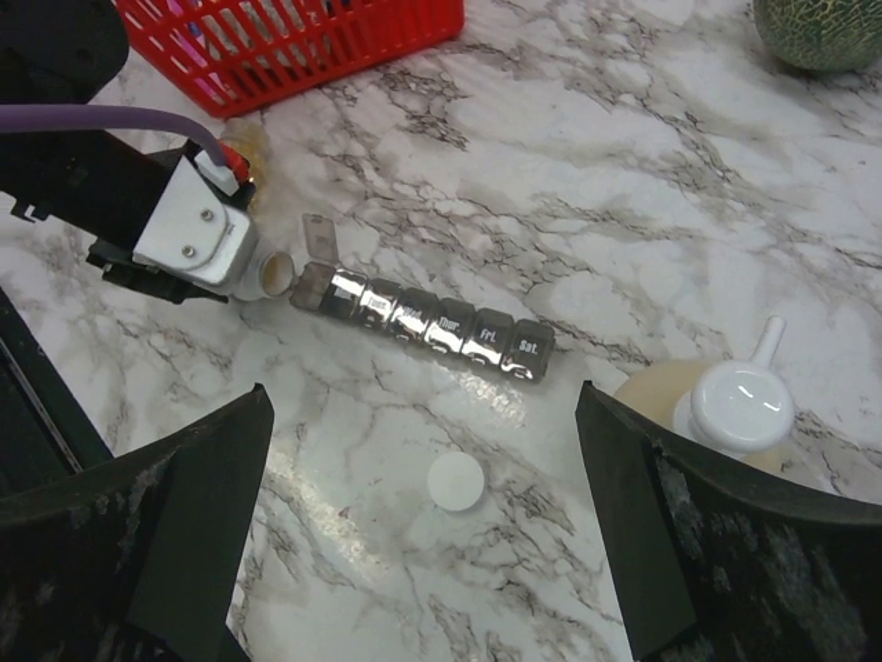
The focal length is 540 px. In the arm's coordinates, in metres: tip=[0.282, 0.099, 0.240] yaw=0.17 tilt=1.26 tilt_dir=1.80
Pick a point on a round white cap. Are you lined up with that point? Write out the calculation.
Round white cap: at (455, 483)
Spot straight below the gripper: (500, 489)
Gap right in the picture ≈ -0.028 m
Gap up in the picture ≈ 0.004 m
Picture right, in the arm's axes = (cos(yaw), sin(yaw)) = (cos(0.17), sin(0.17)) = (0.986, 0.169)
Picture up, in the arm's axes = (-sin(yaw), cos(yaw)) = (-0.169, 0.986)
Move = gap right · picture right + gap up · picture up = -0.028 · (0.986, 0.169) + 0.004 · (-0.169, 0.986) = (-0.028, -0.001) m
Goal = tip + move = (0.282, 0.099) + (-0.028, -0.001) = (0.254, 0.098) m
Distance to move = √((-0.028)² + (-0.001)²) = 0.028 m
Lined up (within 0.02 m)? 0.028 ≥ 0.02, so no
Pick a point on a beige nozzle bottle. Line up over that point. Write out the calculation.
Beige nozzle bottle: at (737, 407)
Spot straight below the gripper: (500, 489)
Gap right in the picture ≈ 0.093 m
Gap up in the picture ≈ 0.002 m
Picture right, in the arm's axes = (cos(yaw), sin(yaw)) = (cos(0.17), sin(0.17)) = (0.986, 0.169)
Picture up, in the arm's axes = (-sin(yaw), cos(yaw)) = (-0.169, 0.986)
Move = gap right · picture right + gap up · picture up = 0.093 · (0.986, 0.169) + 0.002 · (-0.169, 0.986) = (0.091, 0.018) m
Goal = tip + move = (0.282, 0.099) + (0.091, 0.018) = (0.373, 0.117) m
Distance to move = √(0.091² + 0.018²) = 0.093 m
Lined up already (within 0.02 m)? 0.093 ≥ 0.02, so no
